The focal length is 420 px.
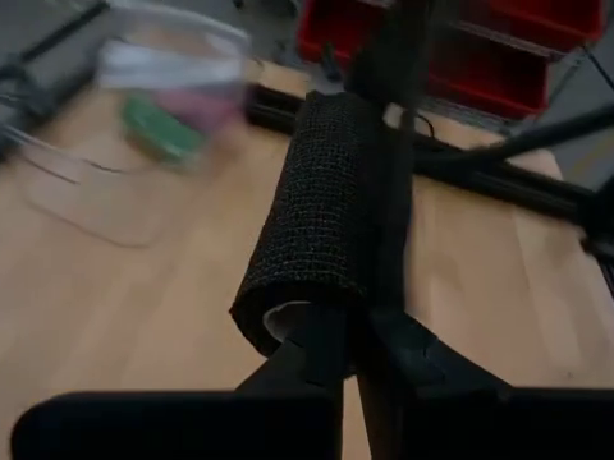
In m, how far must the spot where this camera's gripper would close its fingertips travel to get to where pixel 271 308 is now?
0.02

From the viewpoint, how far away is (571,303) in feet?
1.60

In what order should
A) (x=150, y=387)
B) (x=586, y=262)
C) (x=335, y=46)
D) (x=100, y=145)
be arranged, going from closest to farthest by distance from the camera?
(x=150, y=387)
(x=100, y=145)
(x=586, y=262)
(x=335, y=46)

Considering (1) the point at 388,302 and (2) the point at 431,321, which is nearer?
(1) the point at 388,302

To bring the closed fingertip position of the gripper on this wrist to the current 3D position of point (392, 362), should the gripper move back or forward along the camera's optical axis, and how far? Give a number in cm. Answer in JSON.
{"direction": "back", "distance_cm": 4.4}

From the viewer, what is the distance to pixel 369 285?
9.5 cm

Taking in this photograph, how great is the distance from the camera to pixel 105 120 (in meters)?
0.50

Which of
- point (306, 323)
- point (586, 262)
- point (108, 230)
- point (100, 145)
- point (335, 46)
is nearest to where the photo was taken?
point (306, 323)

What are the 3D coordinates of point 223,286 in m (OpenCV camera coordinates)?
(-0.079, 0.053, 0.388)

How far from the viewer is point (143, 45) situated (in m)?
0.45

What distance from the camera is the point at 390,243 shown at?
107 mm

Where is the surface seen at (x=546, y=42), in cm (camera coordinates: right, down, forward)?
(98.4, -76.9, 168.7)

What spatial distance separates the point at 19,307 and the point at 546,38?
1999 millimetres

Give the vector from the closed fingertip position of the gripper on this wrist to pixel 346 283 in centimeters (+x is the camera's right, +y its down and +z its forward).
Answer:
(-0.2, -0.8, -1.7)

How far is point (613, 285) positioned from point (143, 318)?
563 mm

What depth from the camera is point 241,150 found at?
52.8cm

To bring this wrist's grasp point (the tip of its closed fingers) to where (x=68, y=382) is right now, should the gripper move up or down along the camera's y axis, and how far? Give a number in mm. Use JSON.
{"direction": "down", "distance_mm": 93}

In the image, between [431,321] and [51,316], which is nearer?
[51,316]

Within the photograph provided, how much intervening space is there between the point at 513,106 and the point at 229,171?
1.79 meters

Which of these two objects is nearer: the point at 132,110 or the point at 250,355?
the point at 250,355

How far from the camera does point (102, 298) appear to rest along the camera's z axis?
13.87 inches

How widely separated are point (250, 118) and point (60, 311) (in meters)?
0.34

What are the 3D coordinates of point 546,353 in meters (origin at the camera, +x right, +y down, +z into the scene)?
(0.252, 0.130, 0.429)

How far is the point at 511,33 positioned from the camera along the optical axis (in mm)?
1694

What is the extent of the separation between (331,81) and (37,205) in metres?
0.44

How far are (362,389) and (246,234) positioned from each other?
361 mm

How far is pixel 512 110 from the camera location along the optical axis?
74.58 inches
